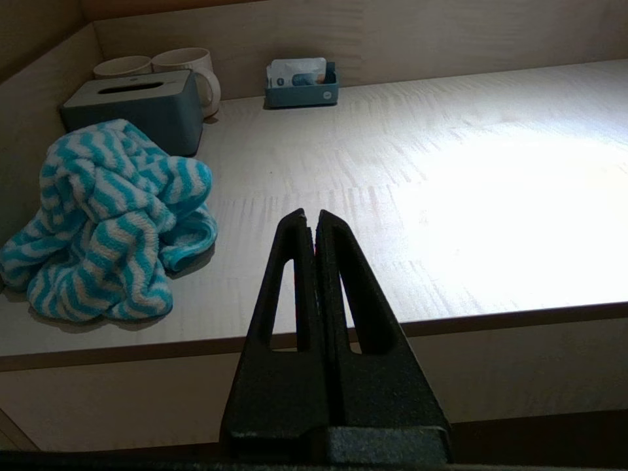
9 inches of clearance, enough for the cloth @ (x=122, y=224)?
Yes
